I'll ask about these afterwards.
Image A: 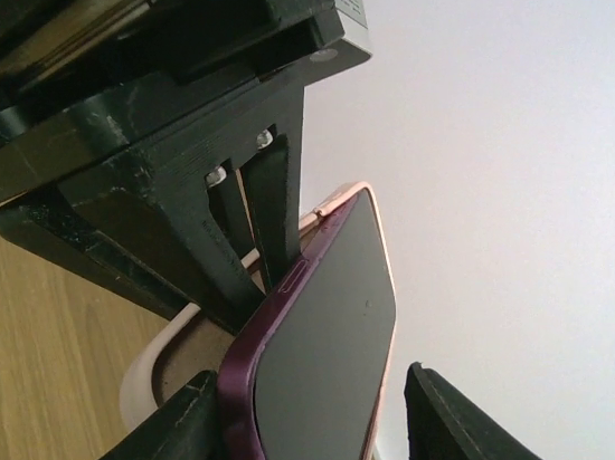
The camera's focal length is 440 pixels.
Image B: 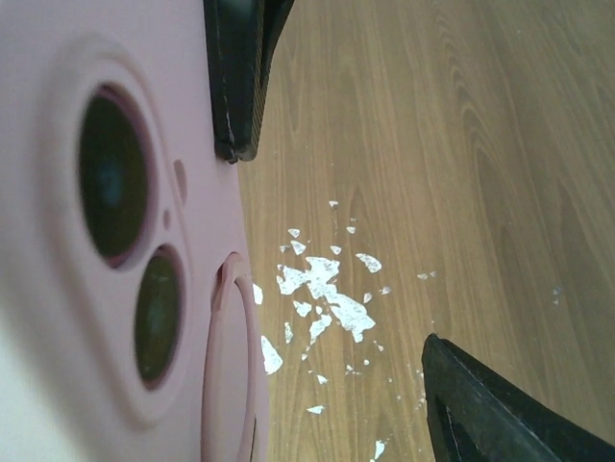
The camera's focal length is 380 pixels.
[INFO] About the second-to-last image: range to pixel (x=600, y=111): 39.9 cm
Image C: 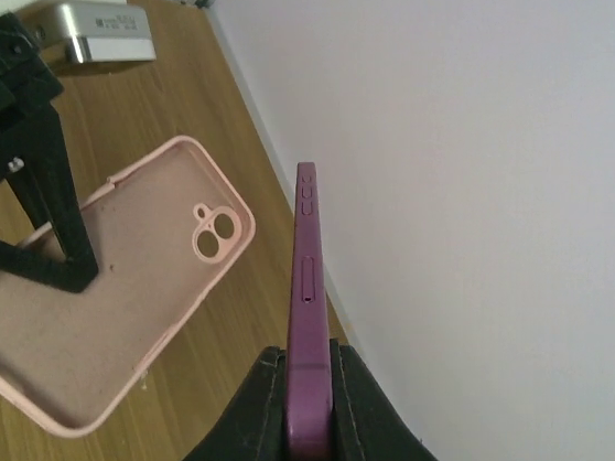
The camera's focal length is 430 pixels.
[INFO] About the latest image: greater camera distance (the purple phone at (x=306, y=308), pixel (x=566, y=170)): Pixel (x=566, y=170)
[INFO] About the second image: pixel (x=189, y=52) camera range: 6.0 cm
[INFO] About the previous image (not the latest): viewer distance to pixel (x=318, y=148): 43.2 cm
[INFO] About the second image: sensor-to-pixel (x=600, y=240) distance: 36.9 cm
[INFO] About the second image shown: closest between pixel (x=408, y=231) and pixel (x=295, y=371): Pixel (x=295, y=371)
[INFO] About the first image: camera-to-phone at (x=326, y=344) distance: 11.5 cm
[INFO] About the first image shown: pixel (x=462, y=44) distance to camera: 46.7 cm
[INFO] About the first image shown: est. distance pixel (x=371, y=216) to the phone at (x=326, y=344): 9.3 cm
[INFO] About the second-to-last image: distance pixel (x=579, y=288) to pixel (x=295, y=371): 27.6 cm
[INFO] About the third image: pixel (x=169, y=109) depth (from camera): 51.1 cm
